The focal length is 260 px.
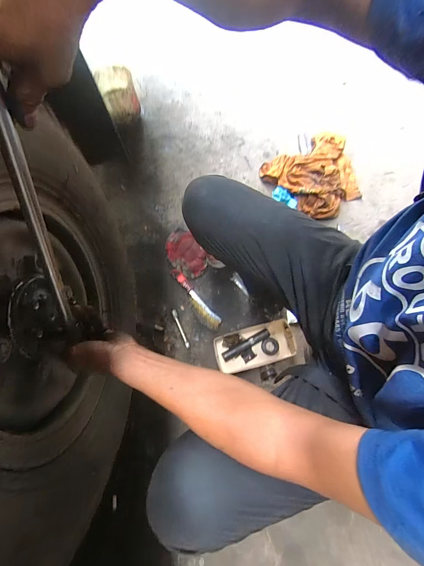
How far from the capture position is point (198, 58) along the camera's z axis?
0.891 metres

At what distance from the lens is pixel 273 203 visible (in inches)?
18.09

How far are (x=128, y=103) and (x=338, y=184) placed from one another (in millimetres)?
803

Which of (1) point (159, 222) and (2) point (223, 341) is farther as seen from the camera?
(1) point (159, 222)

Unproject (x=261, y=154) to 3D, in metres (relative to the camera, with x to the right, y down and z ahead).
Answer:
(0.187, -0.487, 1.001)

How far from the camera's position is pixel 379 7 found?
8.12 inches

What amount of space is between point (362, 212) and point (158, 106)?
91.4 centimetres

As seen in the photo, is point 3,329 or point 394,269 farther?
point 3,329

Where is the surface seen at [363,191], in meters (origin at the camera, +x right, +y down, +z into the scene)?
(0.532, -0.321, 0.928)

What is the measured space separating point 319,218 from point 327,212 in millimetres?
35

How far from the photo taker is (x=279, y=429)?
28.5 centimetres

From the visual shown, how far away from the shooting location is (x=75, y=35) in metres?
0.174

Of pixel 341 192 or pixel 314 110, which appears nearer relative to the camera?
pixel 341 192

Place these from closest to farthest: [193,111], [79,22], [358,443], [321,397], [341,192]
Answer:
[79,22]
[358,443]
[321,397]
[341,192]
[193,111]

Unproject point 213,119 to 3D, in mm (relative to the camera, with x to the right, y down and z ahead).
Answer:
(5, -674, 1093)

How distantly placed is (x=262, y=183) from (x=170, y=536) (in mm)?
951

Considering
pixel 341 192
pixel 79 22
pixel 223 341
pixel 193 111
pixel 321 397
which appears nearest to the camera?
pixel 79 22

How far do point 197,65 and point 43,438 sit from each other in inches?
44.75

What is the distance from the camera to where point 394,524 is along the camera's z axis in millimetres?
191

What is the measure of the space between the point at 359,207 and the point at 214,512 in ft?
3.174

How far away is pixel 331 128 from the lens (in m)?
1.187

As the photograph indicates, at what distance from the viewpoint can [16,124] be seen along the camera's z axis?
225 millimetres

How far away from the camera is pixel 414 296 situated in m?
0.245
